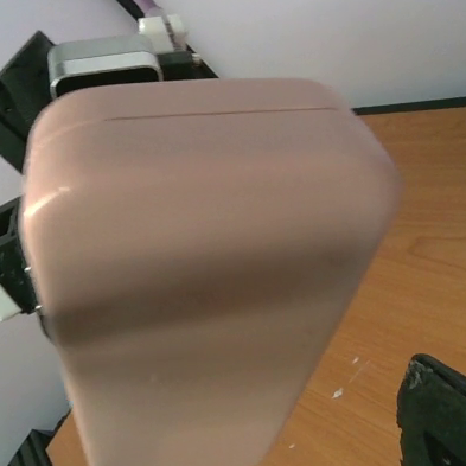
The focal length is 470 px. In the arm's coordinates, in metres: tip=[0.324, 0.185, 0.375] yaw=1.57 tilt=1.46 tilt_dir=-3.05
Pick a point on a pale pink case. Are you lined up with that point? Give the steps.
Pale pink case: at (206, 219)
Where the gripper would land if lowered vertically: (175, 366)
Offset right in the image ~ 0.027 m
Offset up in the image ~ 0.006 m
Image right, in the arm's axes = (cos(yaw), sin(yaw)) = (cos(1.57), sin(1.57)) = (0.001, 1.000)
Image up, in the arm's axes = (-sin(yaw), cos(yaw)) = (-1.000, 0.001)
Move = offset right * image right + offset up * image up = 0.027 * (0.001, 1.000) + 0.006 * (-1.000, 0.001) = (-0.006, 0.027) m
Target = tip + move = (0.324, 0.185) + (-0.006, 0.027) = (0.318, 0.212) m
Distance to move = sqrt((-0.006)**2 + 0.027**2) = 0.028 m
Lined up (within 0.02 m)? 0.028 >= 0.02, so no
